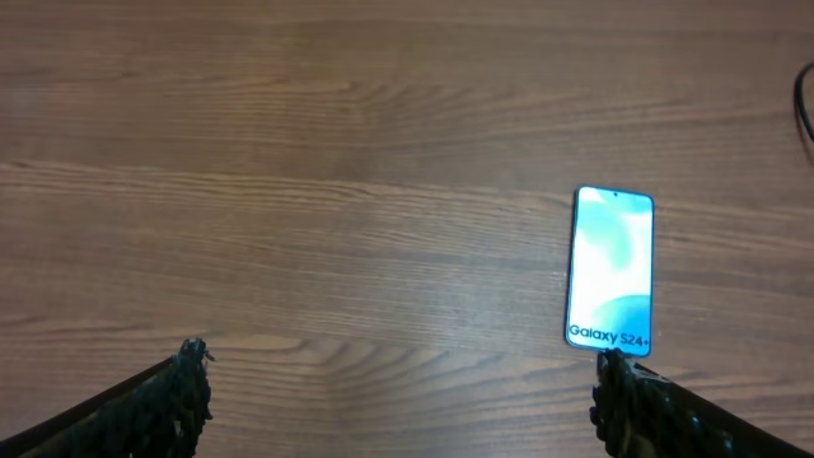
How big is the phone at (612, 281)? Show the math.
Real size ≈ 15.5 cm
Edge pixels: (607, 348), (619, 189)
Apparent size = √((619 − 607)² + (348 − 189)²) = 159 px
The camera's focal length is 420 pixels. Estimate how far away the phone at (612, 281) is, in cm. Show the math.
Depth = focal length × real size / apparent size = 420 × 15.5 / 159 = 40.9 cm
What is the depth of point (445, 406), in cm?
36.9
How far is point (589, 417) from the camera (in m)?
0.362
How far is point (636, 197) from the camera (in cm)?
40.9
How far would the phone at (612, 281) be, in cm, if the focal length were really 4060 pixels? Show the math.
Depth = focal length × real size / apparent size = 4060 × 15.5 / 159 = 395.8 cm
